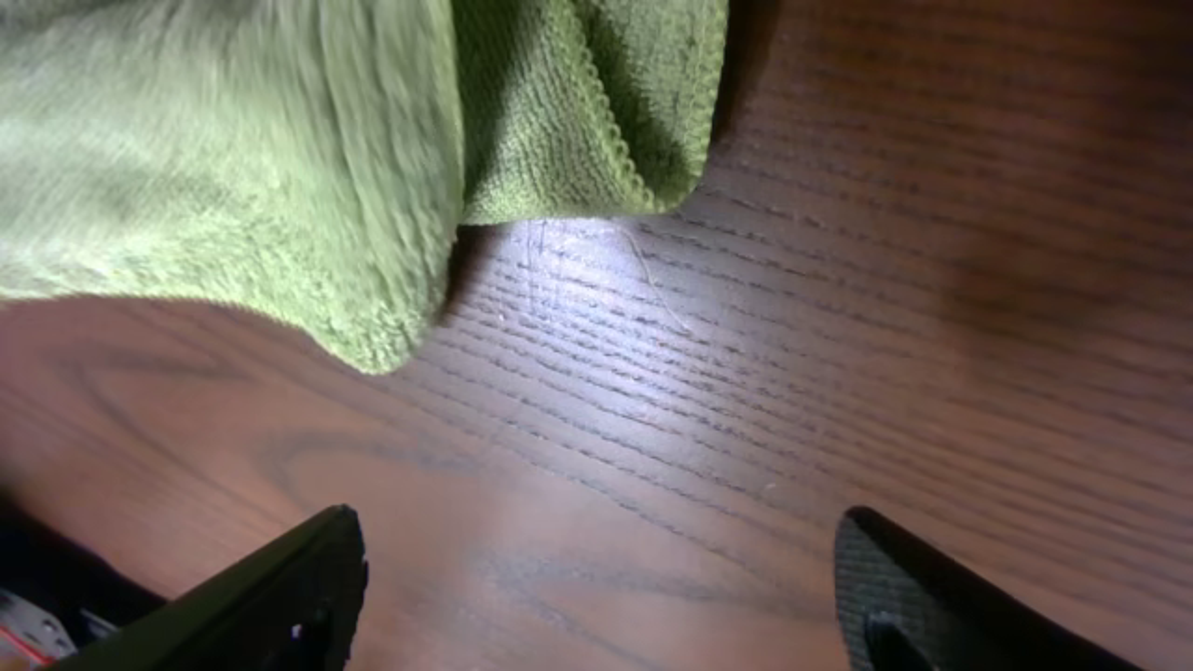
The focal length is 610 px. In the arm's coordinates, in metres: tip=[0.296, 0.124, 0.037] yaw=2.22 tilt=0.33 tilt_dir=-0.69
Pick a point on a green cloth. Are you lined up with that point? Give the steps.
Green cloth: at (342, 166)
Going straight down, the gripper lands at: (665, 381)
Offset right in the picture ≈ -0.066 m
Offset up in the picture ≈ 0.047 m
Picture right, in the arm's axes = (cos(yaw), sin(yaw)) = (cos(2.22), sin(2.22)) = (-0.605, 0.797)
Picture up, in the arm's axes = (-sin(yaw), cos(yaw)) = (-0.797, -0.605)
Move = offset right * picture right + offset up * picture up = -0.066 * (-0.605, 0.797) + 0.047 * (-0.797, -0.605) = (0.002, -0.081) m
Target = tip + move = (0.296, 0.124) + (0.002, -0.081) = (0.298, 0.043) m
Distance to move = sqrt(0.002^2 + (-0.081)^2) = 0.081 m
Lined up (within 0.02 m)? 0.081 >= 0.02, so no
